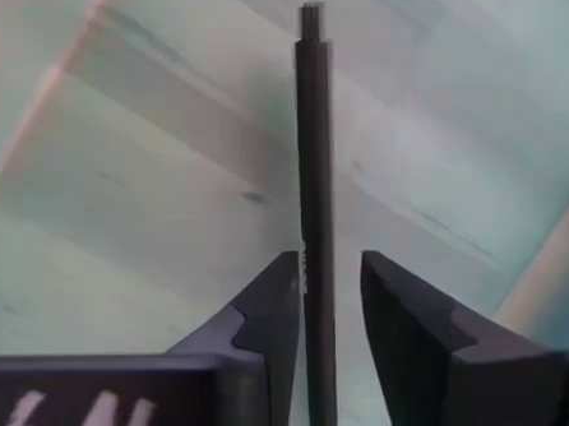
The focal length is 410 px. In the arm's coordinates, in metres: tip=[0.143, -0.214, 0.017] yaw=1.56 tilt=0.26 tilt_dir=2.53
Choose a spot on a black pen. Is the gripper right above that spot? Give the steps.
Black pen: at (313, 158)
Spot straight below the gripper: (318, 245)
Gap right in the image ≈ -0.002 m
Gap up in the image ≈ 0.028 m
Image right, in the arm's axes = (cos(yaw), sin(yaw)) = (cos(1.56), sin(1.56)) = (0.011, 1.000)
Image up, in the arm's axes = (-sin(yaw), cos(yaw)) = (-1.000, 0.011)
Move = gap right · image right + gap up · image up = -0.002 · (0.011, 1.000) + 0.028 · (-1.000, 0.011) = (-0.028, -0.002) m
Target = tip + move = (0.143, -0.214) + (-0.028, -0.002) = (0.115, -0.216) m
Distance to move = √((-0.028)² + (-0.002)²) = 0.028 m
Lined up (within 0.02 m)? 0.028 ≥ 0.02, so no
